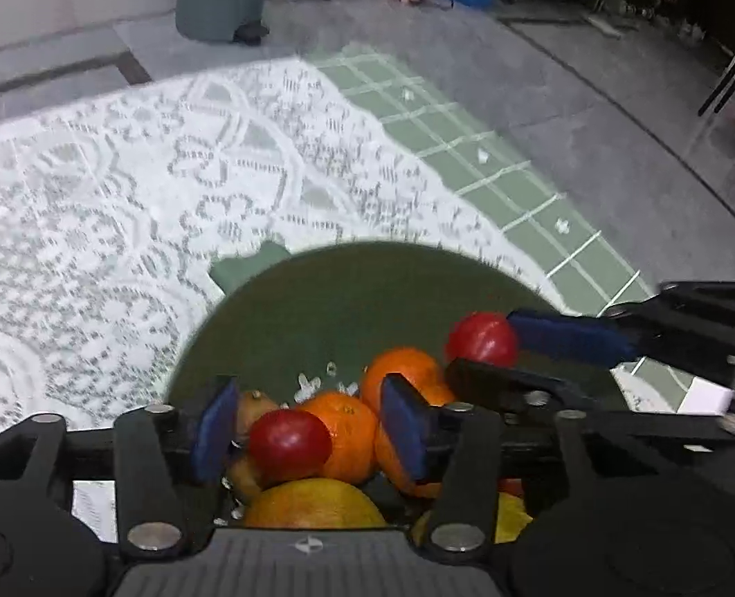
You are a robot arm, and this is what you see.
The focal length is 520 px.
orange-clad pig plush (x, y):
no orange-clad pig plush in this image
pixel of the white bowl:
not in this picture
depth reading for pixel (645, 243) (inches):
48.8
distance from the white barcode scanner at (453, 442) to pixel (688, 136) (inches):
not in view
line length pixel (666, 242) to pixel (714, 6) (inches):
186.8
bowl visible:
Y
